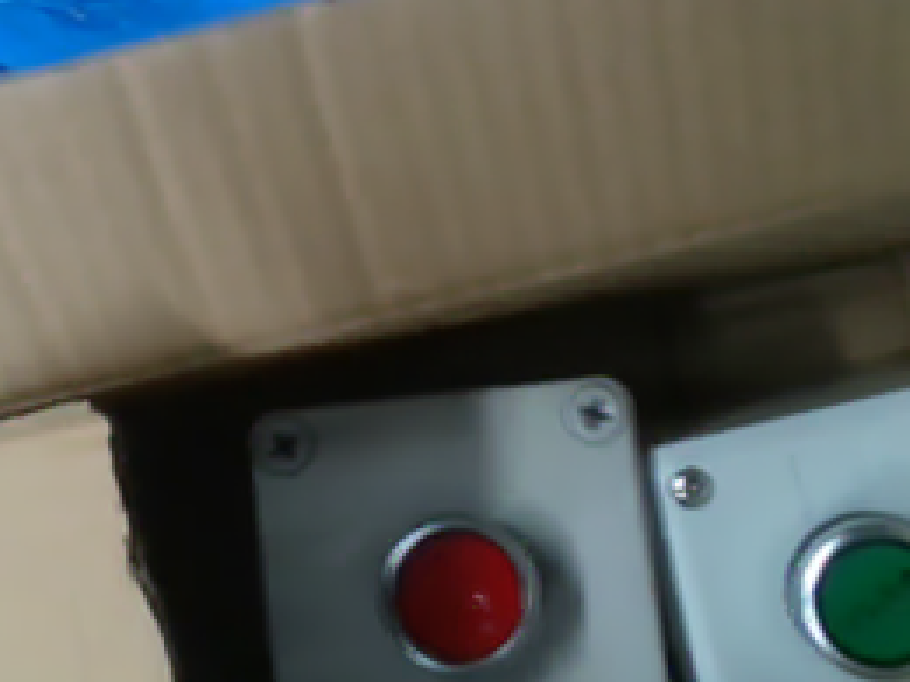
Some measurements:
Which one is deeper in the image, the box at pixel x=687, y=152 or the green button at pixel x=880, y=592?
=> Looks like the green button.
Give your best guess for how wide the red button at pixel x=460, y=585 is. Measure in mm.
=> I'd put it at 24 millimeters.
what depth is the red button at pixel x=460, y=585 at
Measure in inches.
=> 11.4 inches or so.
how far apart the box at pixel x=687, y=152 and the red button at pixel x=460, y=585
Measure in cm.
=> I'd say 9.5 centimeters.
